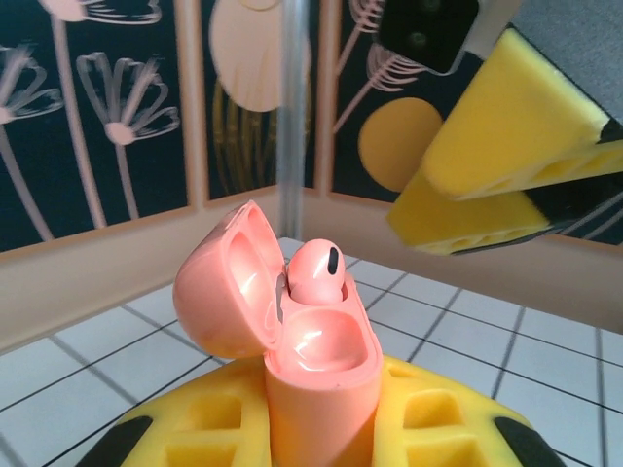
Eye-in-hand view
Q: Work out how far the pink charging case @ (x=322, y=375) is from the camera's viewpoint. I need it in centimetres. Round it. Just the number.
A: 6
Q: Find out if the spot at (x=331, y=277) is farther than 20 centimetres from the camera
(Y/N)
A: N.
Q: Estimate the true distance between the spot at (x=568, y=213) and the spot at (x=184, y=301). I need it in centimetres. Round it. Just the number.
A: 15
Q: Between the spot at (x=184, y=301) and the spot at (x=586, y=130), how much farther out is the latter (centimetres)? Round it. Just the number.
A: 2
Q: The spot at (x=441, y=164) from the pink charging case @ (x=322, y=375), distance (centimetres)? Round it. Just the number.
A: 7
Q: Is the spot at (x=568, y=213) nearer the camera than the spot at (x=586, y=53), or is it the reverse?
A: spot at (x=586, y=53)
Q: Tell me how far into the scene the spot at (x=441, y=164) sits, measured from the camera. I need it in centimetres. Round it. Just the number.
A: 10
Q: What distance separates the spot at (x=382, y=305) from the camera (centimetres)? Round it. Just the number.
A: 61
